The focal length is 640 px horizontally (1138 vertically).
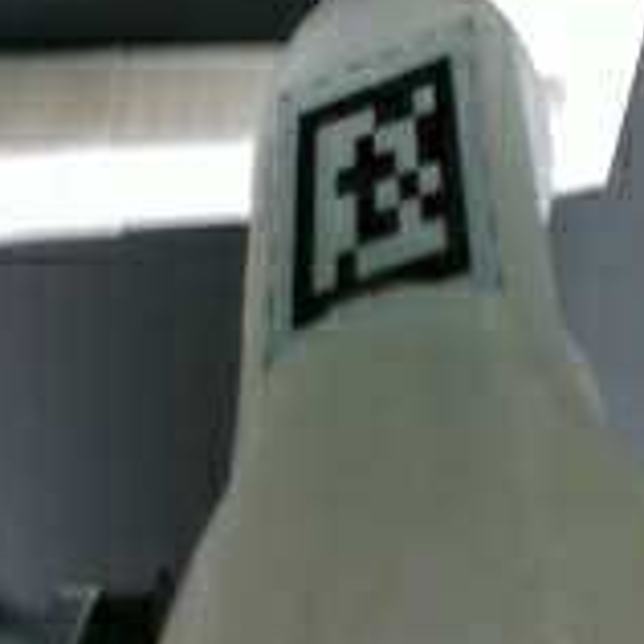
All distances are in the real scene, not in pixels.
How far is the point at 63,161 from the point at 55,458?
0.143m

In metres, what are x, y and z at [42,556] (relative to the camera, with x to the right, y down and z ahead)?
(-0.148, 0.070, 0.362)

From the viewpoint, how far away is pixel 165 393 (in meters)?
0.310

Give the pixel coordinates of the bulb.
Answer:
(385, 332)

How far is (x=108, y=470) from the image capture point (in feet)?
1.092

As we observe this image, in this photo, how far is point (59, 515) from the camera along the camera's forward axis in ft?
1.137

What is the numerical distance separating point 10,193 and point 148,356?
0.306 ft

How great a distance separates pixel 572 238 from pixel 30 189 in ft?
0.697

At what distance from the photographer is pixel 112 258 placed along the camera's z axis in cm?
27.1

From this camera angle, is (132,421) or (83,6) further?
(132,421)

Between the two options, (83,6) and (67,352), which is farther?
(67,352)

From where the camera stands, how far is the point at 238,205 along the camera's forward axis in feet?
0.716

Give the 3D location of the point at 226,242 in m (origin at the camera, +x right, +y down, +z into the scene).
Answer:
(-0.039, -0.019, 0.269)

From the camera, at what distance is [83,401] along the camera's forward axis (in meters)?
0.308

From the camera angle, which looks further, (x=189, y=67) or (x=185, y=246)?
(x=185, y=246)

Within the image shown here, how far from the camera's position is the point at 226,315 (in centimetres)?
28.8

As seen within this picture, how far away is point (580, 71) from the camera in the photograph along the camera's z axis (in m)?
0.202

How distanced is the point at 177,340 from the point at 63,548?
0.116 meters
